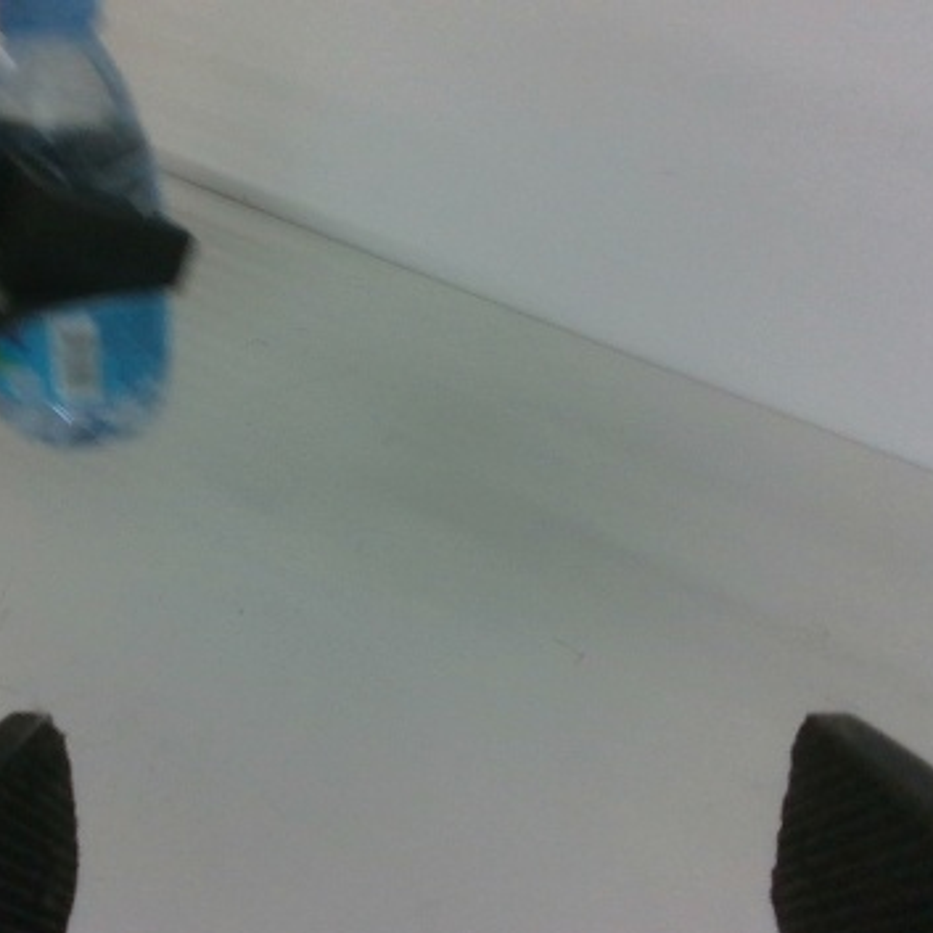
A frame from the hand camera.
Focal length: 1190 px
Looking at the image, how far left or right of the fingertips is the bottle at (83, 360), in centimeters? 9.3 centimeters to the left.
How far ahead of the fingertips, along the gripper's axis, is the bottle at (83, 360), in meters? 0.246 meters.
